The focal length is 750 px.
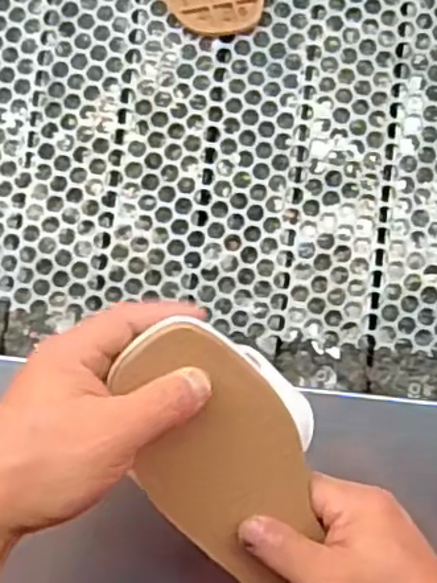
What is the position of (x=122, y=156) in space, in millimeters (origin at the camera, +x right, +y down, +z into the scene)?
(-69, -98, 556)

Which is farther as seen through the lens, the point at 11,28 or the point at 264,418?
the point at 11,28

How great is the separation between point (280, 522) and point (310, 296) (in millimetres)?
177

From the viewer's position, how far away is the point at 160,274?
54.4cm

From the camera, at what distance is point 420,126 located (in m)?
0.533

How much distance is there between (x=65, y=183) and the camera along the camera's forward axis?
0.557 m

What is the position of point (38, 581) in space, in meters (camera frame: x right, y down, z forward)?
(-0.131, 0.212, 0.569)

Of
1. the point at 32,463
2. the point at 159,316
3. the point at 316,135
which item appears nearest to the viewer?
the point at 32,463

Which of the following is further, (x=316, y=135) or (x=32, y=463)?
(x=316, y=135)

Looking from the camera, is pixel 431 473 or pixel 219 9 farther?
pixel 219 9

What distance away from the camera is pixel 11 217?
55.9 cm

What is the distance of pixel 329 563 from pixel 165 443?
106mm

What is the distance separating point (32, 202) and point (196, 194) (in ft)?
0.390

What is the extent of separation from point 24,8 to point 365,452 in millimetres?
404

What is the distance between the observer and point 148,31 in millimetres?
561

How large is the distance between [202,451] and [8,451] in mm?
102

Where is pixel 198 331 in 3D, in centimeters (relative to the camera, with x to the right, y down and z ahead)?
(-0.9, 2.0, 38.5)

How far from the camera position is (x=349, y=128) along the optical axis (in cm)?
53.9

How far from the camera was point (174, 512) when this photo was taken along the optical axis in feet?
1.367

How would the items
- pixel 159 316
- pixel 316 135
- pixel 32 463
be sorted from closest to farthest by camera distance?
1. pixel 32 463
2. pixel 159 316
3. pixel 316 135

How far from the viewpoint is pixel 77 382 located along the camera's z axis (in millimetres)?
362

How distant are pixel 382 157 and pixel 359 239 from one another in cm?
6.2

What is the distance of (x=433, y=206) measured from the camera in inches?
20.80
